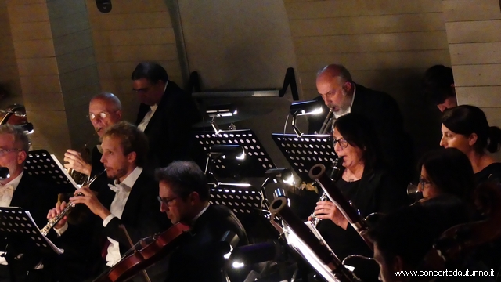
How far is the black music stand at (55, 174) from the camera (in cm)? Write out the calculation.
Endpoints: (28, 151), (76, 189)
Actual size ≈ 39.6 cm
Size in the image = √((76 − 28)² + (189 − 151)²) = 61 px
Focal length ≈ 1490 px
Depth = focal length × actual size / size in the image = 1490 × 39.6 / 61 = 967.3 cm
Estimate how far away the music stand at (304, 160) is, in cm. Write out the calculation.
Endpoints: (272, 138), (332, 138)
Actual size ≈ 34.9 cm
Size in the image = 332 − 272 = 60 px
Depth = focal length × actual size / size in the image = 1490 × 34.9 / 60 = 866.7 cm
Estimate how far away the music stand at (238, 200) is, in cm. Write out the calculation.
Endpoints: (210, 197), (261, 199)
Actual size ≈ 28.8 cm
Size in the image = √((261 − 210)² + (199 − 197)²) = 51 px
Depth = focal length × actual size / size in the image = 1490 × 28.8 / 51 = 841.4 cm
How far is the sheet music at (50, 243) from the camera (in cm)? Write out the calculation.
Endpoints: (24, 212), (62, 253)
Actual size ≈ 31.5 cm
Size in the image = √((62 − 24)² + (253 − 212)²) = 56 px
Depth = focal length × actual size / size in the image = 1490 × 31.5 / 56 = 838.1 cm
